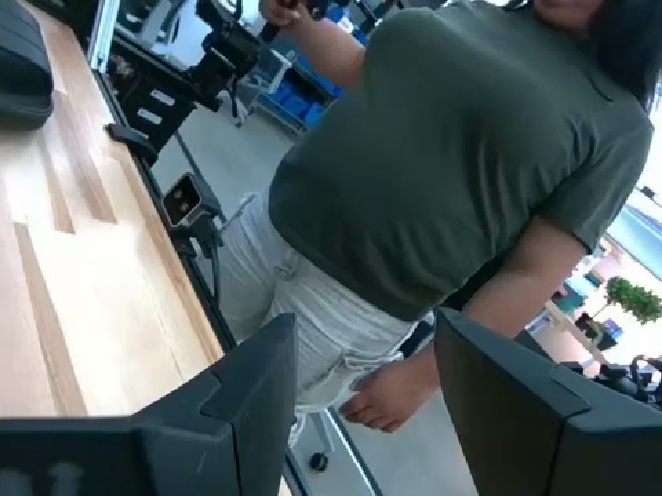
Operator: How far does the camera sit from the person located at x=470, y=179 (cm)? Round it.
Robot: 52 cm
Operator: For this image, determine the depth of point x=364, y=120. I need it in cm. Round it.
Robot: 56 cm
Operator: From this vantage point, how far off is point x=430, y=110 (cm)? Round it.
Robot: 53 cm
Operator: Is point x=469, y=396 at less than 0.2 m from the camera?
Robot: yes
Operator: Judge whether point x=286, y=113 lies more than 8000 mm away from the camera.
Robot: no
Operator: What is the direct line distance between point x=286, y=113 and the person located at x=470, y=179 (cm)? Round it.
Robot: 321 cm
